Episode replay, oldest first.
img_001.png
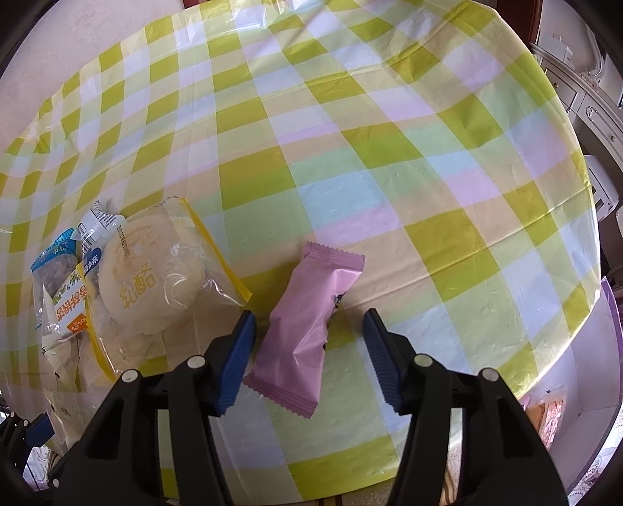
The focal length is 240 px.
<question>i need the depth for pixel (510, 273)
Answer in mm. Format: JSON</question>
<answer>{"value_mm": 127}</answer>
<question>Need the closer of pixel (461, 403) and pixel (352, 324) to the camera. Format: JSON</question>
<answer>{"value": "pixel (461, 403)"}</answer>
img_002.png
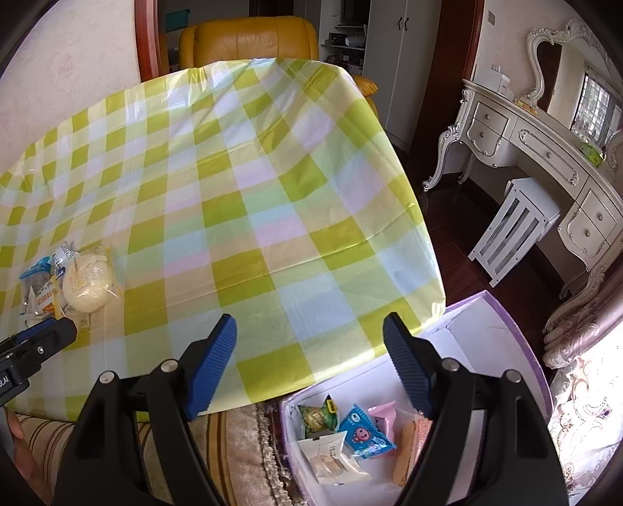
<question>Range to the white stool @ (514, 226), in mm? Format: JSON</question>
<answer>{"value_mm": 771}</answer>
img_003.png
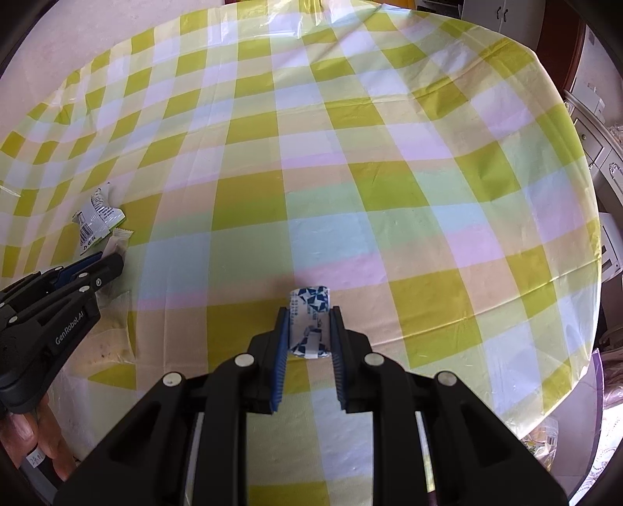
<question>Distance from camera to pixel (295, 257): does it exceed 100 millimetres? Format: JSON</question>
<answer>{"value": true}</answer>
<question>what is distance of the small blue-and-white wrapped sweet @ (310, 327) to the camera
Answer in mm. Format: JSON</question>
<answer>{"value_mm": 112}</answer>
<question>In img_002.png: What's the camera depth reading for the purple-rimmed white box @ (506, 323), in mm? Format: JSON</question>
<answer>{"value_mm": 240}</answer>
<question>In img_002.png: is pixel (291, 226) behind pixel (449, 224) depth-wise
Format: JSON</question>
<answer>{"value": false}</answer>
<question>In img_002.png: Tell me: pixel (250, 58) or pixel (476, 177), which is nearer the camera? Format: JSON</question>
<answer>{"value": "pixel (250, 58)"}</answer>
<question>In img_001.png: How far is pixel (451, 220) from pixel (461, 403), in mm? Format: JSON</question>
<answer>{"value_mm": 127}</answer>
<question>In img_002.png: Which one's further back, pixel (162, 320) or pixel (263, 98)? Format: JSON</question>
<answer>{"value": "pixel (263, 98)"}</answer>
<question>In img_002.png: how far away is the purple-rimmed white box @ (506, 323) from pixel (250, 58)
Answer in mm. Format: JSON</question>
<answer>{"value_mm": 1481}</answer>
